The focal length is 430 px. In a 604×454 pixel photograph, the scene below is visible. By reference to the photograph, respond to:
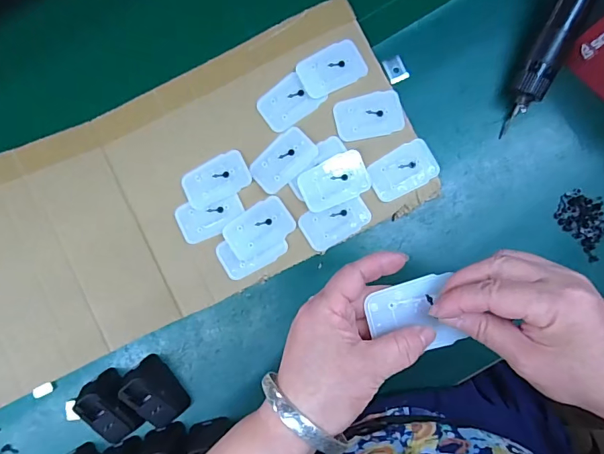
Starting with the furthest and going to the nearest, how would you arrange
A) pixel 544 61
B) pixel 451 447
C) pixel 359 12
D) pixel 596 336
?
pixel 359 12, pixel 544 61, pixel 451 447, pixel 596 336

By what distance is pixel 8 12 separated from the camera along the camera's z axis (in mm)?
818

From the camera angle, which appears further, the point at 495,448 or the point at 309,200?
the point at 309,200

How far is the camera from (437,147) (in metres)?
0.455

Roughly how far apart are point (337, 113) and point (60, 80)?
0.797 meters

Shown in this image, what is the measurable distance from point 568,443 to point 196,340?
389mm

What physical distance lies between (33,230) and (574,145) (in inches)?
22.31

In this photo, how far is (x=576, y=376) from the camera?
0.738ft

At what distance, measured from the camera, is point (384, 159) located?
44.4 cm

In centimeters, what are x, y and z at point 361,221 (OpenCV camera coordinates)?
(6.2, -0.5, 44.4)

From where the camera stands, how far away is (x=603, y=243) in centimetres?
44.0

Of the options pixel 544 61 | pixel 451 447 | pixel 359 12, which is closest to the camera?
pixel 451 447

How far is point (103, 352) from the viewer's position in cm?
43.2

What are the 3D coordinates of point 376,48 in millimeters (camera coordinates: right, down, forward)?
(80, -190, 454)

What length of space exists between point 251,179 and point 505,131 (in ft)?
0.897

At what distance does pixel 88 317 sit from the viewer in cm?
43.4

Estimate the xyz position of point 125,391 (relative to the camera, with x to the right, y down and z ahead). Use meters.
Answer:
(-0.174, 0.162, 0.420)

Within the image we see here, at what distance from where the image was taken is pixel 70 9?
2.906 ft

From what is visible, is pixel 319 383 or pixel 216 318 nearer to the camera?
pixel 319 383

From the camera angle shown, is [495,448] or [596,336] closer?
[596,336]

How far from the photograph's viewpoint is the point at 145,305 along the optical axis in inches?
17.54

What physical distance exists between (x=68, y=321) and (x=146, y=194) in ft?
0.490

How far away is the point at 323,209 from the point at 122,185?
215 mm
